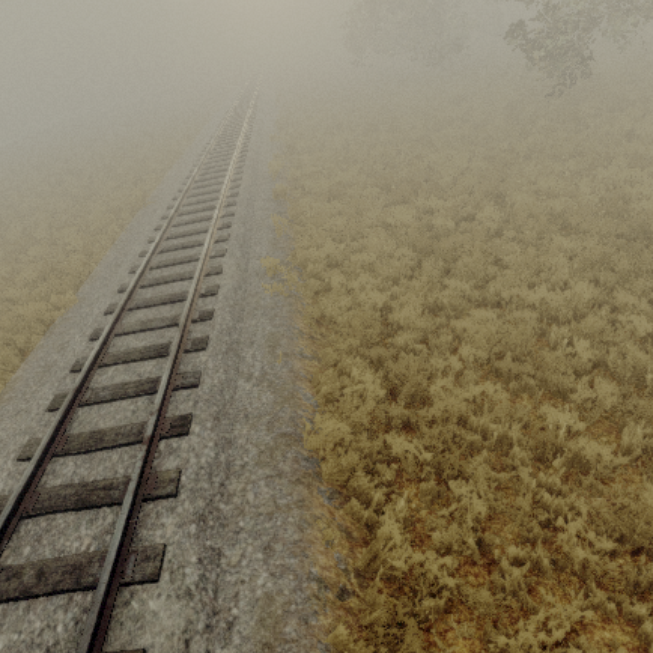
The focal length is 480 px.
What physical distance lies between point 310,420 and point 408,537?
219 centimetres

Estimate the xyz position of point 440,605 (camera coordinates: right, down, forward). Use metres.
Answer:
(1.08, 2.69, 4.51)

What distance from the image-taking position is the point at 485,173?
49.1 ft

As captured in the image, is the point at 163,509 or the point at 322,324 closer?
the point at 163,509

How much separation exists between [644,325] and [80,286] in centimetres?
1277

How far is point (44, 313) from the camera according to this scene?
37.4 ft

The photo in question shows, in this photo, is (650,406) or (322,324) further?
(322,324)

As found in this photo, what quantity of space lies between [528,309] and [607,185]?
662 centimetres

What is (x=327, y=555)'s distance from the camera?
194 inches

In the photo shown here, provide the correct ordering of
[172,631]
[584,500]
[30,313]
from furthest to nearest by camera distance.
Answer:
1. [30,313]
2. [584,500]
3. [172,631]

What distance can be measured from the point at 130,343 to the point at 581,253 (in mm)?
9018

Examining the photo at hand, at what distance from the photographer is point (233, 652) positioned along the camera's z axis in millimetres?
3988

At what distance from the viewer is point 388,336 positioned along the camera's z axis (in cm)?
910

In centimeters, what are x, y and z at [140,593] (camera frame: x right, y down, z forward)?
(-184, 264, 440)

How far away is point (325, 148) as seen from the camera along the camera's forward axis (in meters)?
22.2

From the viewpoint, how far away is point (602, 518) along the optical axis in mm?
5148

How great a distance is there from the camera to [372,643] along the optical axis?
165 inches

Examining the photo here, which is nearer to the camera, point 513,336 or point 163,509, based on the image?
point 163,509

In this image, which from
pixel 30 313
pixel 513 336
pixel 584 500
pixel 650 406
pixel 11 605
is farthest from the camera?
pixel 30 313

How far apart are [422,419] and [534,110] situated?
17.7 m

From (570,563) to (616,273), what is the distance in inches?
258

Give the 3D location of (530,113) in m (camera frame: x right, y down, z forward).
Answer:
(8.20, -8.57, 21.32)

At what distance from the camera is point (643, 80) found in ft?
75.8
